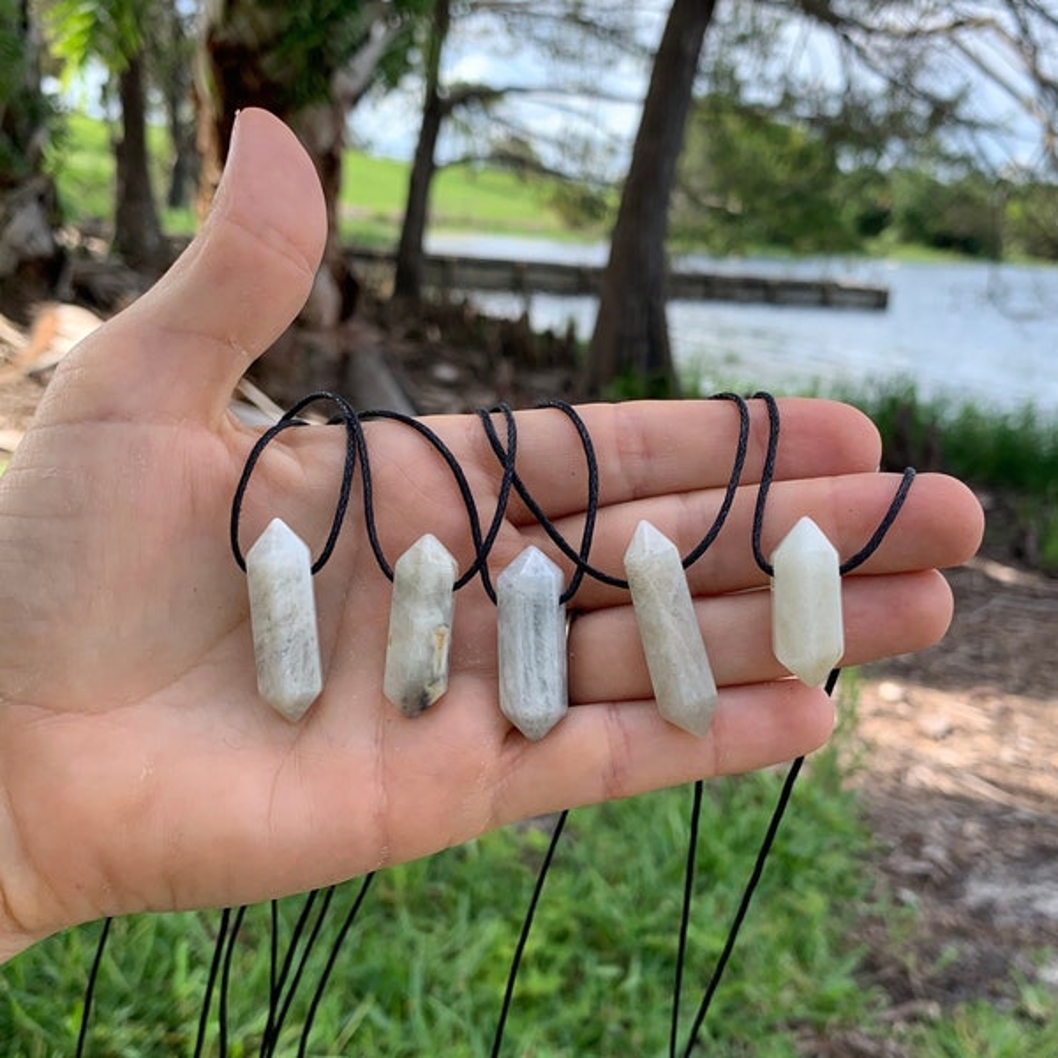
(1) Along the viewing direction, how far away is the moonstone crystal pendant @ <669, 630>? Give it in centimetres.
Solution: 30.9
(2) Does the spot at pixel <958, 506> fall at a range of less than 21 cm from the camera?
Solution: No.
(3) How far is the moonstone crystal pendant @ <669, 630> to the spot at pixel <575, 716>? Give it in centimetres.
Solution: 2.4
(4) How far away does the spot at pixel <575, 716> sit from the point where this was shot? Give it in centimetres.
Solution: 31.8
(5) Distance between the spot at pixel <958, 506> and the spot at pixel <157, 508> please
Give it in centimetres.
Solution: 14.2
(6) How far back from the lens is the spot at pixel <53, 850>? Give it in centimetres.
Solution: 30.8
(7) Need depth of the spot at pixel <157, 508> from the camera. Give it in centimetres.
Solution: 31.5
